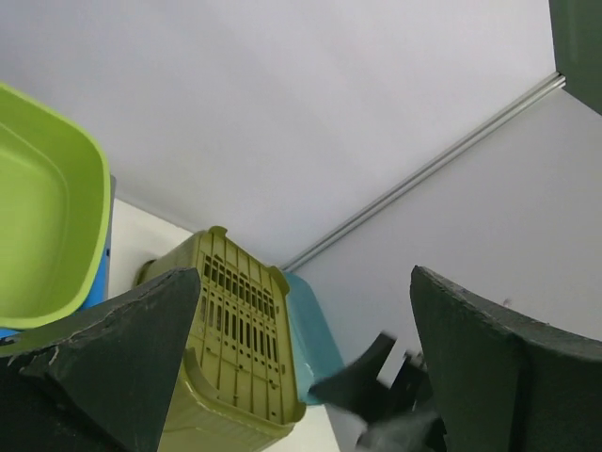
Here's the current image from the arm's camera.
Q1. What's the depth to the spot at pixel (x=22, y=122), in m?
A1. 0.426 metres.

Q2. Of the spot at pixel (x=527, y=226) and the spot at pixel (x=214, y=419), is the latter farther from the camera? (Y/N)
A2. N.

Q3. need distance the spot at pixel (x=527, y=226) to the spot at pixel (x=505, y=116)
[m]
A3. 0.306 metres.

Q4. Ranking the spot at pixel (x=452, y=189) and the spot at pixel (x=318, y=239) by distance from the camera, which comes out farther?
A4. The spot at pixel (x=318, y=239).

Q5. What's the range from the camera to the spot at pixel (x=205, y=69), in m?
A5. 0.653 metres.

Q6. How far is the spot at pixel (x=505, y=116) from me, looking through this camera, in m?
A6. 0.955 metres.

